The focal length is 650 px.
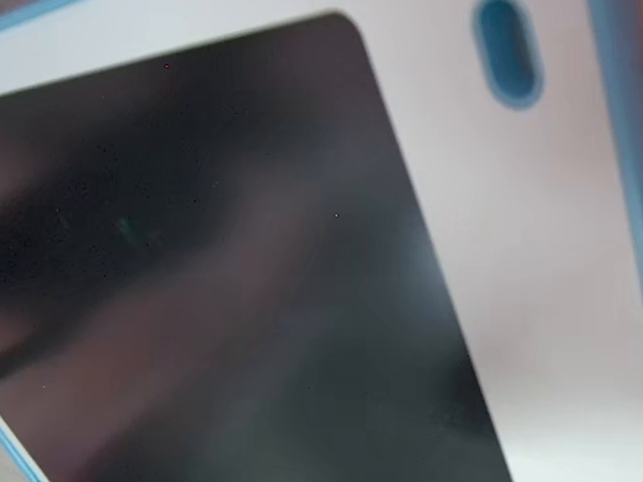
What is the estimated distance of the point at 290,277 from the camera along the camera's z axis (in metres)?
0.111

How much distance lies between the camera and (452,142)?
0.076m

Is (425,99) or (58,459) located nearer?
(425,99)

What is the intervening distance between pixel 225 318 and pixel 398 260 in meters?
0.050

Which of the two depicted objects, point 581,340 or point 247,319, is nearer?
point 581,340

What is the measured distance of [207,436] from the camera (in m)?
0.168

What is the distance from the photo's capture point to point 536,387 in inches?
3.34

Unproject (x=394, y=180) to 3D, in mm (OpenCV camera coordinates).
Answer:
(10, -7, 85)

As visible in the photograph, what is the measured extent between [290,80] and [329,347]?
4.4cm

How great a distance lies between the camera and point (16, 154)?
15.5 cm

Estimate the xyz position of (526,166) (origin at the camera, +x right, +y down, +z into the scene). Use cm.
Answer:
(2.3, -0.8, 7.0)

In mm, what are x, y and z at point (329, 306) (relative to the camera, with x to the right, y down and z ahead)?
(2, 10, 108)

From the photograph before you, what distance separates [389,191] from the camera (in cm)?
8.6

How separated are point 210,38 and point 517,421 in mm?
65

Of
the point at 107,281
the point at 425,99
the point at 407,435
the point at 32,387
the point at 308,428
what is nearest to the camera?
the point at 425,99

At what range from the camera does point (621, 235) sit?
0.216ft

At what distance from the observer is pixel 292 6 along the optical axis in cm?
8.3

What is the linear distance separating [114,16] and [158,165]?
0.073ft

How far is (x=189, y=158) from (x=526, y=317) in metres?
0.060

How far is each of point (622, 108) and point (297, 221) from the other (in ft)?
0.178

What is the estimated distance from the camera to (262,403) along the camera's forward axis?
14.0cm

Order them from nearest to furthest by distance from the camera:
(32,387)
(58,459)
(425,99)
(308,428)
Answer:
(425,99)
(308,428)
(32,387)
(58,459)

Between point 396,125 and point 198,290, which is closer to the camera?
point 396,125
